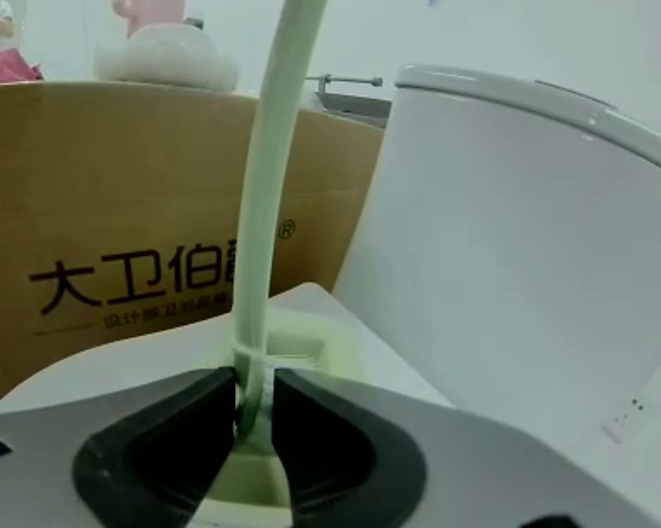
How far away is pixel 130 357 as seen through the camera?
0.627 ft

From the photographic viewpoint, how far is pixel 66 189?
6.51 inches

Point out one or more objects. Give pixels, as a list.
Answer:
- brush [272,156]

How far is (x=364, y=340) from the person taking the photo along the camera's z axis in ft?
1.010

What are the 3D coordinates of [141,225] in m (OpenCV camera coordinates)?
(-0.216, -0.043, 0.245)

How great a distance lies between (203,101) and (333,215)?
29.9 cm

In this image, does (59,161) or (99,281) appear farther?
(99,281)

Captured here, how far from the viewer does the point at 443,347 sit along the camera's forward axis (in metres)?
0.289

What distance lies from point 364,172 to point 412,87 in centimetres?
22.0

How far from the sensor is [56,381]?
0.136m

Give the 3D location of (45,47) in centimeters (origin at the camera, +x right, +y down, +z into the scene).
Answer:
(-133.8, -112.4, 52.8)

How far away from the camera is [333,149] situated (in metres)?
0.401

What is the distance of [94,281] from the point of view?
0.230 m

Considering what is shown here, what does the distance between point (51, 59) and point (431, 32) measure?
168.8cm

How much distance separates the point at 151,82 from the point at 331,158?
28.5cm

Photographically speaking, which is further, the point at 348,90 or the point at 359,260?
the point at 348,90

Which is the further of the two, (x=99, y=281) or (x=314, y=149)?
(x=314, y=149)

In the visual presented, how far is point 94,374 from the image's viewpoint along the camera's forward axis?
161 mm
